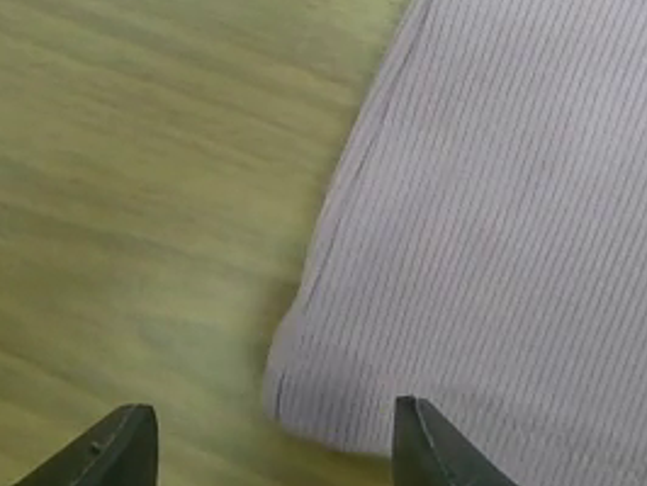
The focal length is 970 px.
Operator: Can you tell how far the spot at (619, 202) is from the camera?
Robot: About 17.1 cm.
Operator: Estimate how far from the lens the spot at (475, 100) is.
Robot: Estimated at 17.3 cm.
Operator: How far is the spot at (20, 414) from where the picture was taken?
Robot: Roughly 19.6 cm.
Operator: How far away does the spot at (278, 66) sit from the point where this was shot?
Robot: 17.9 cm from the camera.
